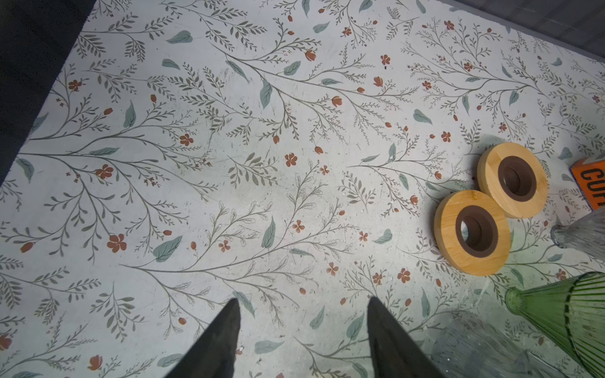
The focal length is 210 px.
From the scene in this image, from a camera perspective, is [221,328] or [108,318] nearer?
[221,328]

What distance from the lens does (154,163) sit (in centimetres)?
24.6

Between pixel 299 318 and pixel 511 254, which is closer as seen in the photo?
pixel 299 318

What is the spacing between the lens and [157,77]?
26.5cm

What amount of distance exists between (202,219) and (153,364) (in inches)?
5.48

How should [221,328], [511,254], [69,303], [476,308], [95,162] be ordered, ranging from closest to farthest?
[221,328], [69,303], [95,162], [476,308], [511,254]

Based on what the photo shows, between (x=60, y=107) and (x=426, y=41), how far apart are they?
509mm

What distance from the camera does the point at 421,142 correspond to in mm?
308

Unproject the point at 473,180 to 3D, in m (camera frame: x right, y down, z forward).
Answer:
(0.249, -0.011, 0.310)

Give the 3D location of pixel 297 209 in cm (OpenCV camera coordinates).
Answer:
(-0.6, 2.3, 26.2)

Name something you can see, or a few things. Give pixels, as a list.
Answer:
- orange holder [591,183]
- grey glass dripper [586,229]
- green glass dripper [563,314]

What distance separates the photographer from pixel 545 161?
0.337m

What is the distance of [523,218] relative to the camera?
28.3cm

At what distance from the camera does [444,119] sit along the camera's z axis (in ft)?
1.056

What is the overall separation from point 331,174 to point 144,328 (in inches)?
10.07

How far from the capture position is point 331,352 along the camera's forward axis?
238mm

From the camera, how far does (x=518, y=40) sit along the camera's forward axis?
379 mm

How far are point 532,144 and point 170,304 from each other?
1.806 ft
